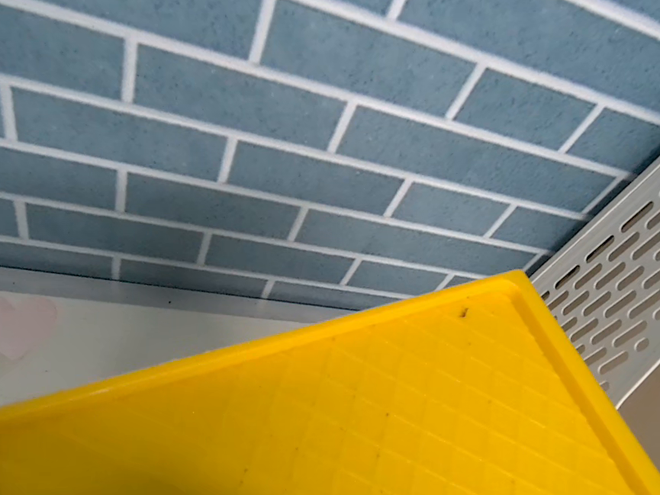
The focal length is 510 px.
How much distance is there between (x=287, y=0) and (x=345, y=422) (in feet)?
0.730

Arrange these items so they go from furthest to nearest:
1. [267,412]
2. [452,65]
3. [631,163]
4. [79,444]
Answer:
1. [631,163]
2. [452,65]
3. [267,412]
4. [79,444]

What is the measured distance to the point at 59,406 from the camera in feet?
0.311

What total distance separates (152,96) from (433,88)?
0.164 m

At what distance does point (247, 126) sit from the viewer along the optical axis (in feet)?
1.072

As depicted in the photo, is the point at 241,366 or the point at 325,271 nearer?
the point at 241,366

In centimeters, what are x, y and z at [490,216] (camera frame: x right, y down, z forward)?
(12.4, -1.8, 41.8)

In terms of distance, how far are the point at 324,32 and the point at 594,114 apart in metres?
0.188

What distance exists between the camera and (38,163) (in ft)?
1.059

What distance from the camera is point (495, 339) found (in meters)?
0.156

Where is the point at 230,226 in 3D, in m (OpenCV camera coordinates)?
(-0.076, -0.012, 0.384)

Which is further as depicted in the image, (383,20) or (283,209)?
(283,209)

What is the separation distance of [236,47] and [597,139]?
0.249m

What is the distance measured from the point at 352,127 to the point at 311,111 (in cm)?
2.9

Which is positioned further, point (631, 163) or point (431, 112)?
point (631, 163)

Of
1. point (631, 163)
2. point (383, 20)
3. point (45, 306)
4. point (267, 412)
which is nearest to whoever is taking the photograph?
point (267, 412)

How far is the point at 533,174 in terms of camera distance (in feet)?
1.284

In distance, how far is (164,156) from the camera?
33.3 cm

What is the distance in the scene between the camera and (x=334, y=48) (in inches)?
11.82

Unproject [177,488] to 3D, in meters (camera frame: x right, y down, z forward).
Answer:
(-0.030, 0.044, 0.093)

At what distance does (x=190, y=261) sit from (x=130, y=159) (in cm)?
9.8

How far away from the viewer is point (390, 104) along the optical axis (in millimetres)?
331

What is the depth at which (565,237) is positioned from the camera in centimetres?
44.9
